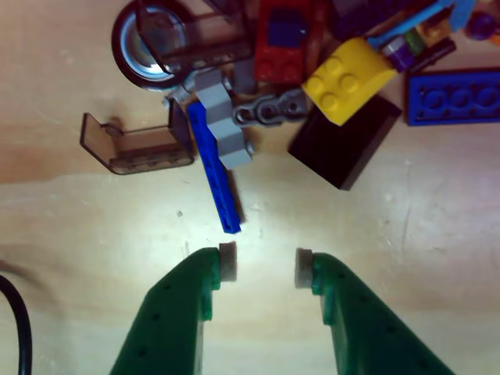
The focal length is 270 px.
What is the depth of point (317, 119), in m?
0.141
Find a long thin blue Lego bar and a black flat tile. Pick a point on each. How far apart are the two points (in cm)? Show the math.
Long thin blue Lego bar: pixel (215, 176), depth ≈ 15.0 cm
Black flat tile: pixel (344, 140), depth ≈ 14.0 cm
Gap in the image plane ≈ 7.0 cm
Depth gap = 15.0 - 14.0 = 1.0 cm
Total distance = √(gap in the image plane² + depth gap²) = √(7.0² + 1.0²) = 7.1 cm
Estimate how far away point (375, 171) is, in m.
0.150
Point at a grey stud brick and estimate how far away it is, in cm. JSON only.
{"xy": [223, 125], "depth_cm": 14.1}
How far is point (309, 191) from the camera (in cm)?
15.8
